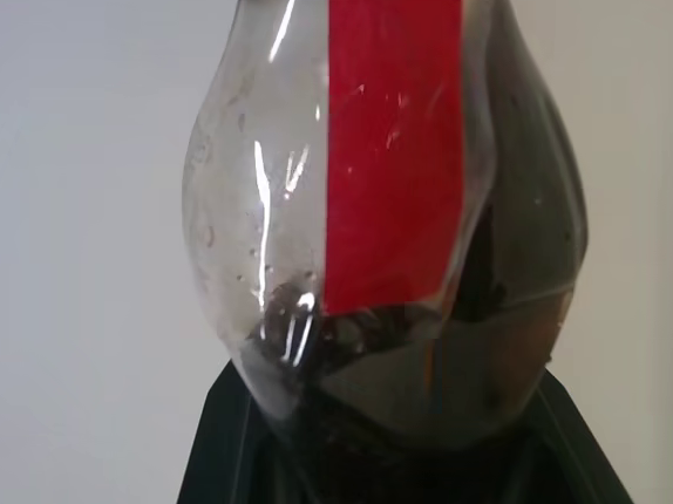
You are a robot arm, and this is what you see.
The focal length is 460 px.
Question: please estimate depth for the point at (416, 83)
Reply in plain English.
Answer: Along the camera's viewing axis, the point at (416, 83) is 7.5 centimetres out.

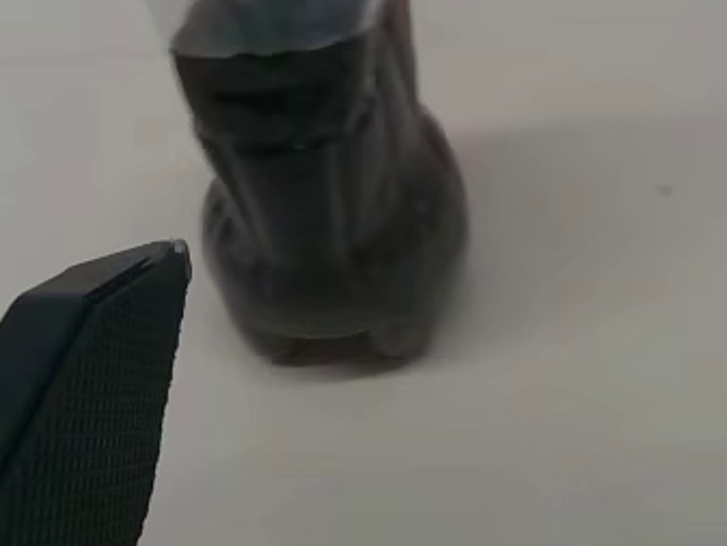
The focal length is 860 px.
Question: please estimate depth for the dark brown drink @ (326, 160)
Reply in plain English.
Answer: Along the camera's viewing axis, the dark brown drink @ (326, 160) is 14.9 centimetres out.

